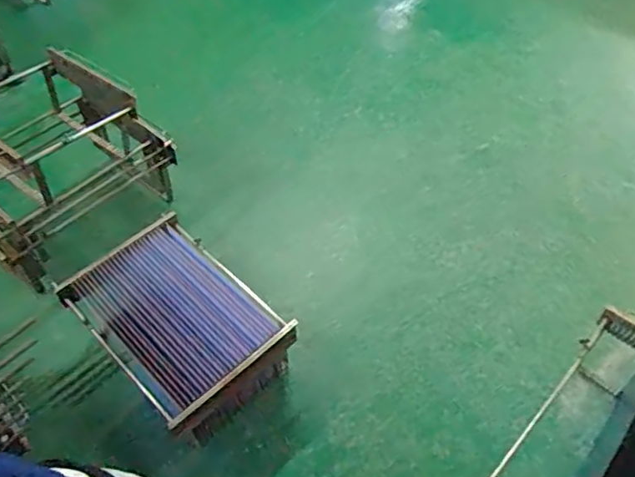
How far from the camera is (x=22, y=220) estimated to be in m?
1.764

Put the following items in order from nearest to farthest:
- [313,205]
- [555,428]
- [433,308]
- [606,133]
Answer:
[555,428]
[433,308]
[313,205]
[606,133]

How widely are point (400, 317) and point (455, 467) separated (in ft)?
1.645

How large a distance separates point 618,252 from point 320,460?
1.343 metres

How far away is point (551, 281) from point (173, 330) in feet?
4.132

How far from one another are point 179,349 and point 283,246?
569 mm

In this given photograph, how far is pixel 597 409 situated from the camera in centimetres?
167.6

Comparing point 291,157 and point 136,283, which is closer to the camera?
point 136,283

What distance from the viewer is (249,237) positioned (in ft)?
6.931

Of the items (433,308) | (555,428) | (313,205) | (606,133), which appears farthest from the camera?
(606,133)

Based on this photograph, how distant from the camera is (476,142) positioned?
250.5cm

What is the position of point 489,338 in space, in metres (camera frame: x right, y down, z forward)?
(0.548, 0.319, 1.835)

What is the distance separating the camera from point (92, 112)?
2262 mm

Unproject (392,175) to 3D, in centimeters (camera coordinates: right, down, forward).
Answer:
(30.7, -25.9, 235.9)

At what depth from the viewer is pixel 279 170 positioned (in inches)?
92.27

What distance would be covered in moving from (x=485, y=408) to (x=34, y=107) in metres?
2.263

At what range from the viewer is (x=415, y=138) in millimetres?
2541

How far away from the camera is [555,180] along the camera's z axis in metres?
2.350

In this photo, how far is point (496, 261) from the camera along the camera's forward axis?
2041 millimetres

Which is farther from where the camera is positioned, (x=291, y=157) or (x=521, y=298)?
(x=291, y=157)

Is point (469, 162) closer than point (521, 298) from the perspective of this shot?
No

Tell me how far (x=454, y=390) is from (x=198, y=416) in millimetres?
761

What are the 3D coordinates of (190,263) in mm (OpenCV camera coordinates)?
(-384, 76, 1743)
